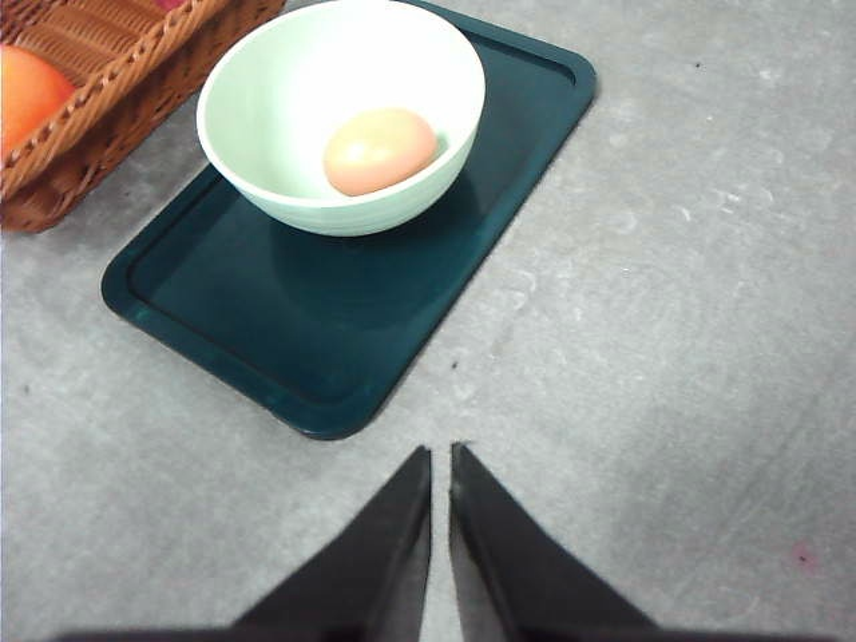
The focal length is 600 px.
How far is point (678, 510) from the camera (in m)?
0.246
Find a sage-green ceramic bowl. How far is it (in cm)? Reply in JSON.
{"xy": [325, 63], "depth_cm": 32.4}
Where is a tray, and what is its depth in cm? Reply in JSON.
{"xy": [310, 321], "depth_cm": 29.2}
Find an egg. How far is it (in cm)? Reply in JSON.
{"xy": [381, 146], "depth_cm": 28.5}
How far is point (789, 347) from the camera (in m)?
0.275
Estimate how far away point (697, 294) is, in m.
0.290
